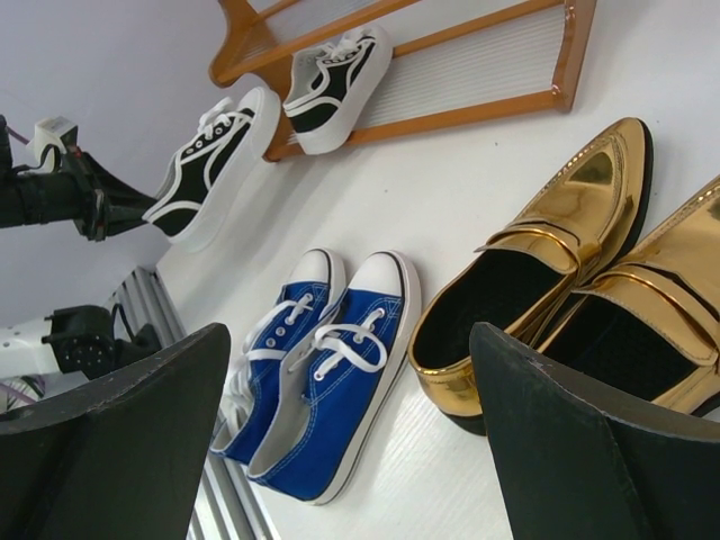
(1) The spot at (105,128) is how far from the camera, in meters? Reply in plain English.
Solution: Measured from the camera, the spot at (105,128) is 0.757 m away.
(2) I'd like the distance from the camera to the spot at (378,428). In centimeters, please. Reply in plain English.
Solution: In this image, the depth of the spot at (378,428) is roughly 40.7 cm.
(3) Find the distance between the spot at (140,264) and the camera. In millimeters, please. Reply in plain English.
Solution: Along the camera's viewing axis, the spot at (140,264) is 904 mm out.
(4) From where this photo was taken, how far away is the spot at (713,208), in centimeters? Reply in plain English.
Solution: The camera is separated from the spot at (713,208) by 28.7 cm.
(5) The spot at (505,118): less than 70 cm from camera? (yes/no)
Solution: Yes.
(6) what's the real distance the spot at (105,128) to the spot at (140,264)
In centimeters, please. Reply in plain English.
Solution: The distance separating the spot at (105,128) and the spot at (140,264) is roughly 27.6 cm.
